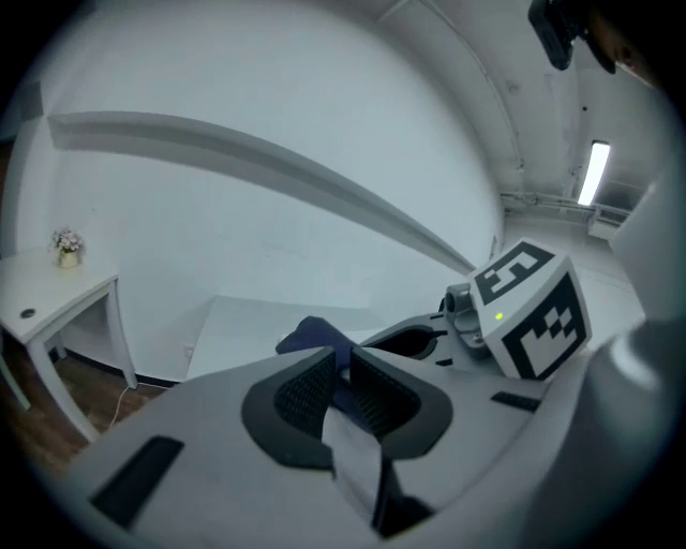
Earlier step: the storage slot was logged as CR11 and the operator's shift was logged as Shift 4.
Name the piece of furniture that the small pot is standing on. A white table
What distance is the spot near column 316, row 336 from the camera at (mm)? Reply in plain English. From the look of it, the spot near column 316, row 336 is 153 millimetres from the camera.
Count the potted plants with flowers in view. One
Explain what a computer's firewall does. A firewall monitors network traffic and blocks connections that its rules do not allow.
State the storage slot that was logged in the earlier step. The storage slot was logged as CR11.
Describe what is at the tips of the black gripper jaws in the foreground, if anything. A dark navy-blue item appears to be at the tips of the jaws, though it is not clear what it is.
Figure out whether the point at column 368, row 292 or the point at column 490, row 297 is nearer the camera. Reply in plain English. Looking at the point at column 490, row 297 and the point at column 368, row 292, the camera sits closer to the point at column 490, row 297.
